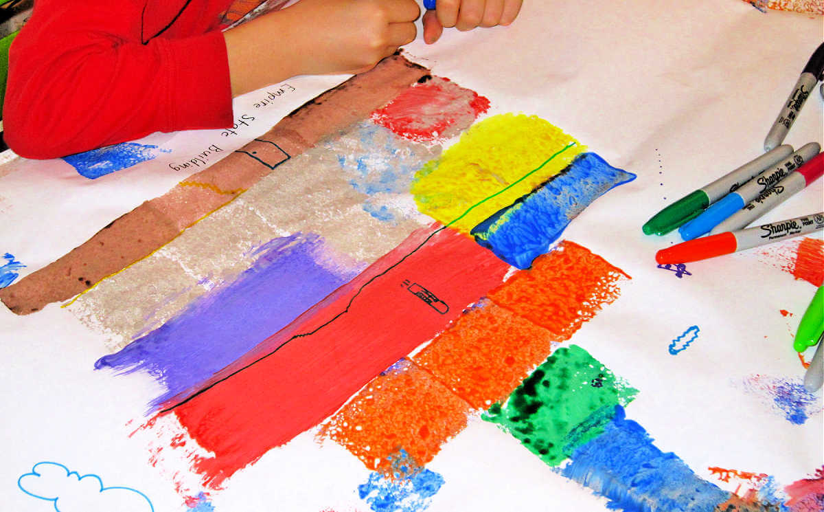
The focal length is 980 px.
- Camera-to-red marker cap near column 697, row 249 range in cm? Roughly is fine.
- 69 cm or so.
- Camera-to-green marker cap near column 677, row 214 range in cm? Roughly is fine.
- 71 cm or so.
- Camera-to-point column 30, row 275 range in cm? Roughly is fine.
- 68 cm or so.
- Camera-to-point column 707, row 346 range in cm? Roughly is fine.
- 64 cm or so.
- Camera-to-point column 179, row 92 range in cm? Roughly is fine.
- 77 cm or so.
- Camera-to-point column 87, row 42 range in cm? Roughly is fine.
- 75 cm or so.
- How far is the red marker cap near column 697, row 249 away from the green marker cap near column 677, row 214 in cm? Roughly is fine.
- About 3 cm apart.
